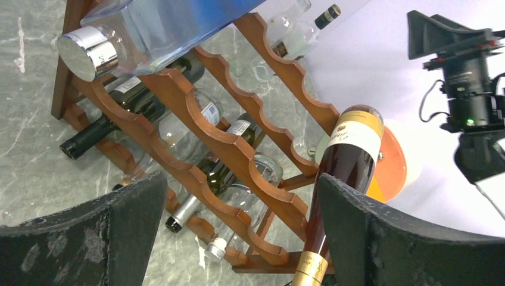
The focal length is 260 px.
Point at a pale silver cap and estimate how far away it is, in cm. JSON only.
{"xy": [88, 53], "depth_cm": 17.4}
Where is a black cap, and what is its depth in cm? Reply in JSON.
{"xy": [172, 226], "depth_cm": 42.0}
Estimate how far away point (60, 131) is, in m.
0.402
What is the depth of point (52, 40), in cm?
44.1
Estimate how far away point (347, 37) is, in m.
0.914
